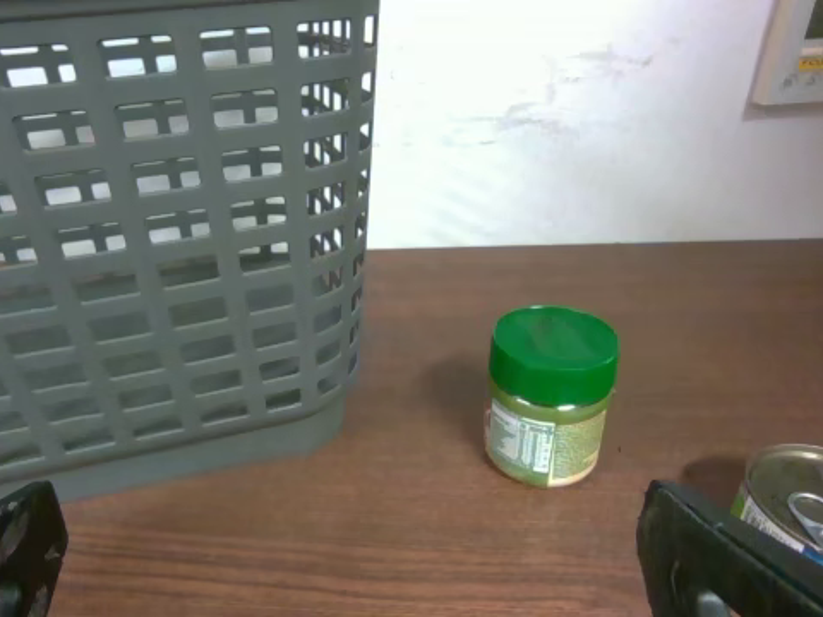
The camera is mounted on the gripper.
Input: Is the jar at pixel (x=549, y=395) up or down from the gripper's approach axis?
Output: down
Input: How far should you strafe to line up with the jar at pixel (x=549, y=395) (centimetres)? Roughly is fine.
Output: right 10
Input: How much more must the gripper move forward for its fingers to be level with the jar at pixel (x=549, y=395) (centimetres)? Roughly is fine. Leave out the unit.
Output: 17
